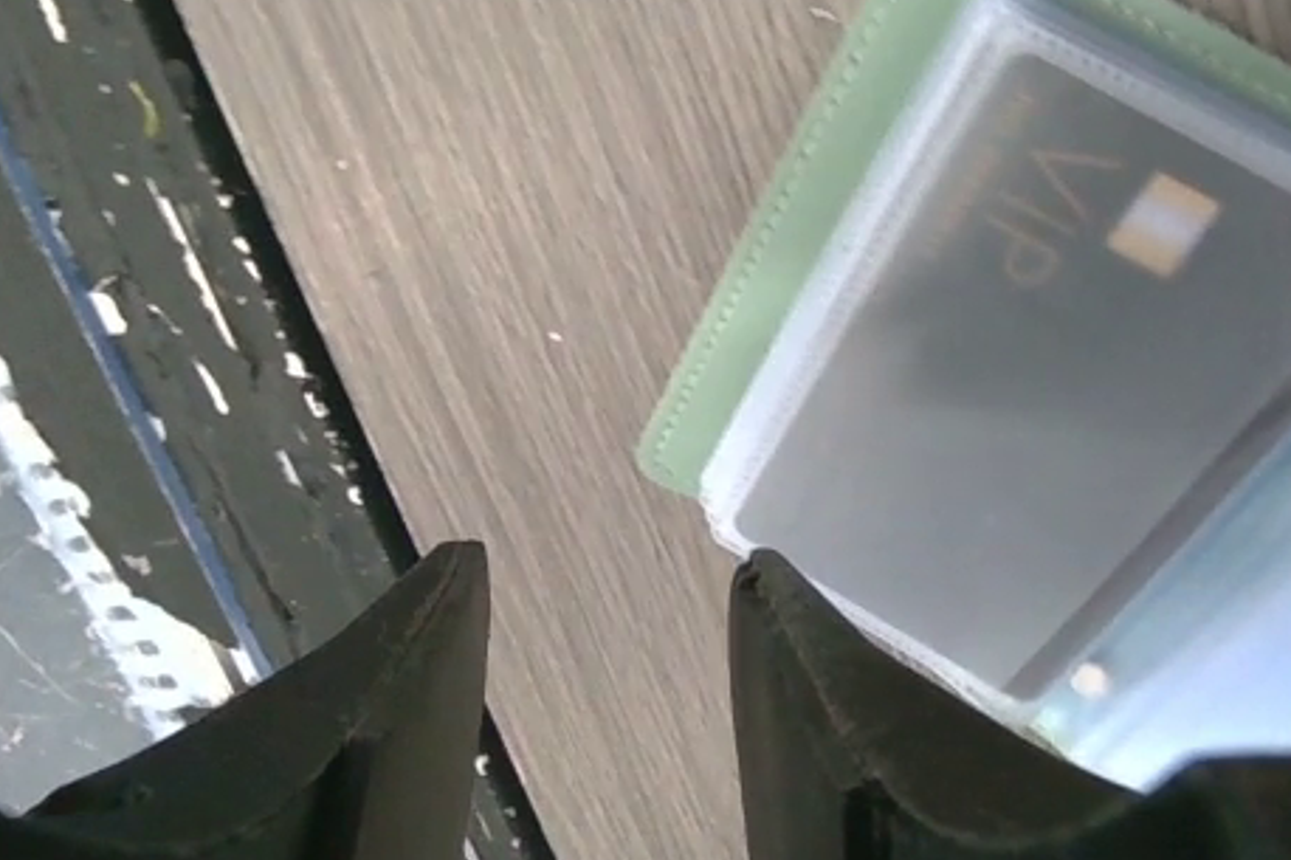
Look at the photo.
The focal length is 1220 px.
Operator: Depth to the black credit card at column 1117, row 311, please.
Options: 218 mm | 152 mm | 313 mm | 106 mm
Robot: 152 mm
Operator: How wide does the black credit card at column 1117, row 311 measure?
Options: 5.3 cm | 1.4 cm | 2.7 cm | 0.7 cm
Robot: 5.3 cm
